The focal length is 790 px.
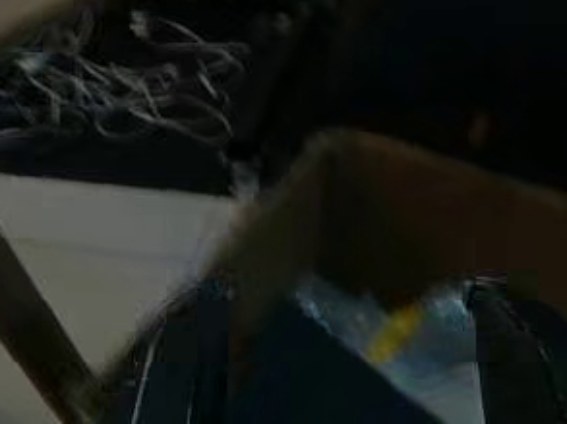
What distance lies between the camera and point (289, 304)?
505 millimetres

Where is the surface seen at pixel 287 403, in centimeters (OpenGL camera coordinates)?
(0.2, -11.0, -46.1)

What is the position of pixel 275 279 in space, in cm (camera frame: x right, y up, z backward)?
(-0.6, -4.8, -56.4)

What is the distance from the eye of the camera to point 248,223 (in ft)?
1.668

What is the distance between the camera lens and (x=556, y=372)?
83 millimetres

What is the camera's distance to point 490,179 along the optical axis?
0.549 metres

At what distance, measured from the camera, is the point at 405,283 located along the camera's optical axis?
0.621 metres

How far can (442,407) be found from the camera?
52.8cm

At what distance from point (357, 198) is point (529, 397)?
522mm

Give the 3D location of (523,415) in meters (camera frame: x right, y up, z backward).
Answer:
(0.027, -0.023, -0.089)

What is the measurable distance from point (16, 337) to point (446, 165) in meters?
0.351

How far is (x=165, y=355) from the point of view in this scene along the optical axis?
0.291ft

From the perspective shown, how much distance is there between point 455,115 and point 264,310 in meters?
0.224

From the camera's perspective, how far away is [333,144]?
23.43 inches

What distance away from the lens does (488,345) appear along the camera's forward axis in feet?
0.334
